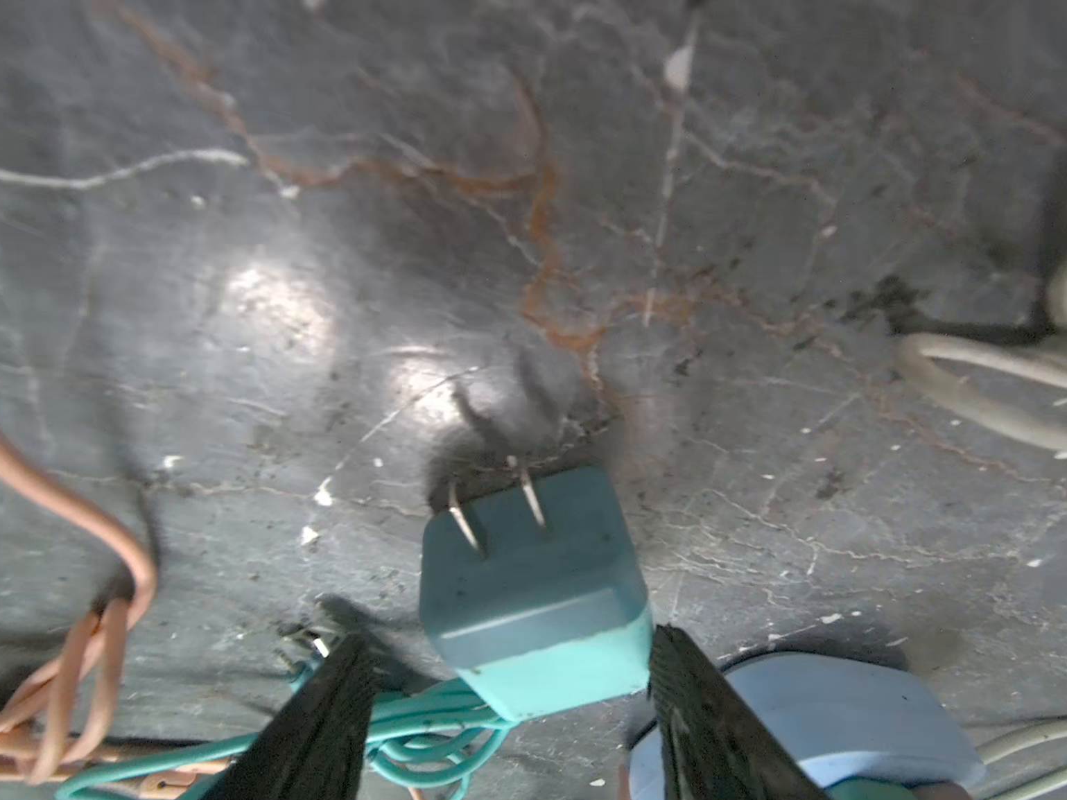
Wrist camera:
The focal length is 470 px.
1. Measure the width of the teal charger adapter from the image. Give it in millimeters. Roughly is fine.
Around 41mm, I'd say.
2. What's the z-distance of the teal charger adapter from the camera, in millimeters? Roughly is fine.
Estimated at 84mm.
